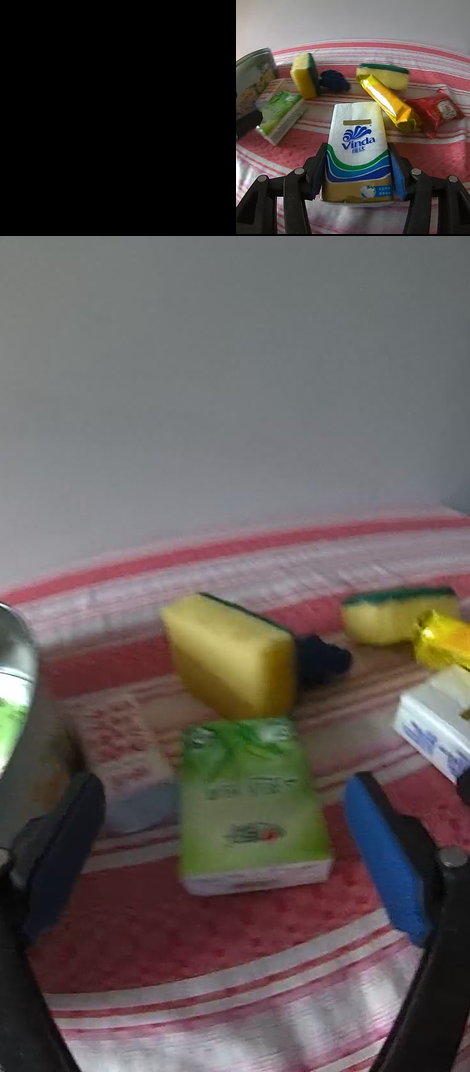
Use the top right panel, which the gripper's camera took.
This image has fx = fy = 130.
For a two-finger grasp, how wide is the gold packet at (389, 105)? Report lengths in cm. -> 2.1 cm
Would a 2.1 cm slot accommodate the white Vinda tissue pack at (358, 146) widthwise? (yes/no) -> No
how far is the red packet at (435, 112) from the gold packet at (389, 105) in real life
Report lengths in cm. -> 5.4 cm
From the camera, how far is the white Vinda tissue pack at (358, 146)? Report lengths in cm. -> 10.3 cm
At what distance from the camera does the red packet at (435, 112) appear? Report lengths in cm. -> 12.3 cm
